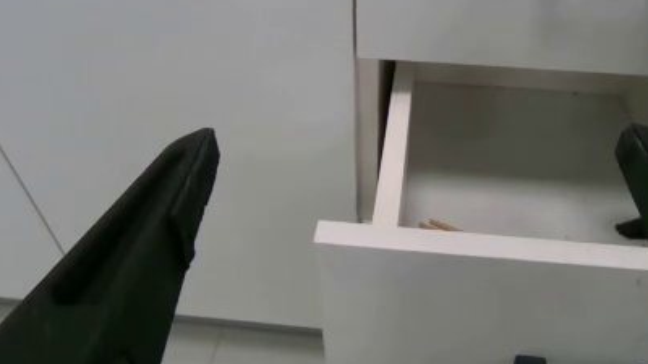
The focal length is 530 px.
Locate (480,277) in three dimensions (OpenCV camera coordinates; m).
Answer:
(0.083, 0.051, 0.276)

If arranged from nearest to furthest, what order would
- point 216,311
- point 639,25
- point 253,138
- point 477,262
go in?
1. point 477,262
2. point 639,25
3. point 253,138
4. point 216,311

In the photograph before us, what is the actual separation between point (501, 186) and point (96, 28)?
0.413 meters

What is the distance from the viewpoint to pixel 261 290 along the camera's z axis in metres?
0.654

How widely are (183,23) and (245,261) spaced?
0.285m

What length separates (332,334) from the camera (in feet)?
1.105

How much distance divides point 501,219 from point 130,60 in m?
0.379

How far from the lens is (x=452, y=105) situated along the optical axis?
65.1 centimetres

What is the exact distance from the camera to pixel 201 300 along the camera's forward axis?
68.4 cm

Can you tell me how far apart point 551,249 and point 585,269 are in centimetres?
1.9

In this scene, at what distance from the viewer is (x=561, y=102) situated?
644 mm

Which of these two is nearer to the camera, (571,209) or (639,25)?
(639,25)

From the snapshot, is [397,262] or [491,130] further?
[491,130]

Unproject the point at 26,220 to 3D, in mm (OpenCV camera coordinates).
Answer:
(-332, 44, 636)

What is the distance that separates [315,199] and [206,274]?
189 mm

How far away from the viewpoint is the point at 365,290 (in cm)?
29.9

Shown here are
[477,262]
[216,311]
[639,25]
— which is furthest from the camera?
[216,311]

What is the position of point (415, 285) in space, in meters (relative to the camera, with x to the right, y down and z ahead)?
(0.050, 0.057, 0.289)

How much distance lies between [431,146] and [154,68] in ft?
0.992

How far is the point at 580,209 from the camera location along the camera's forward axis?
52.9 cm

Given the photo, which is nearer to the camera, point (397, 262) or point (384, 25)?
point (397, 262)

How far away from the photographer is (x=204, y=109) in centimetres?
49.4

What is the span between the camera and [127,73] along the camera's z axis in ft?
1.591
